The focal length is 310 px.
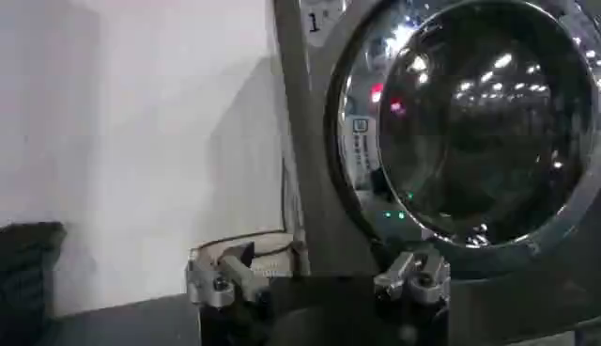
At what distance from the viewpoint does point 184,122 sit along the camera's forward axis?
1.187m

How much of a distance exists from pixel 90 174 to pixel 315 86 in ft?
3.332

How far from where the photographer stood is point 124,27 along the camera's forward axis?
1.171 metres

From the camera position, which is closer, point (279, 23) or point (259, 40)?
point (279, 23)

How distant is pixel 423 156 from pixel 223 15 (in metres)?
1.034

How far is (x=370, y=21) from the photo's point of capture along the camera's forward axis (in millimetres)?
510

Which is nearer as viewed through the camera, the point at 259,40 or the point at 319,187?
the point at 319,187

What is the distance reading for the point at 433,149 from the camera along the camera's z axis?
55.9cm

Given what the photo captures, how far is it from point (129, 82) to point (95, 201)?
18.25 inches

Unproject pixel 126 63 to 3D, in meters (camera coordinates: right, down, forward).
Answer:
(-0.665, -0.430, 1.168)

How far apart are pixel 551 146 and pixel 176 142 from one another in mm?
1122

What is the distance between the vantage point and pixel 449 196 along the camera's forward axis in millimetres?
557

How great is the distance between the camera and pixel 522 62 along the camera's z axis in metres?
0.530

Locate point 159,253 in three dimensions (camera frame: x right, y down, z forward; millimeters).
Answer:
(-534, 286, 1158)

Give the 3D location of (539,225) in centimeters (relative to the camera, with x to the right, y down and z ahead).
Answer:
(41.0, 8.3, 52.9)

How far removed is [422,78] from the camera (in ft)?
1.776

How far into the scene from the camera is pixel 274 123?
1233 mm

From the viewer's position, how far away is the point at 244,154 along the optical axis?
3.979ft

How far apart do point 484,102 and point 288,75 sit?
345mm

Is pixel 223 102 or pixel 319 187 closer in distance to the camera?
pixel 319 187

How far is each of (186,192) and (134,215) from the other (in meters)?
0.206
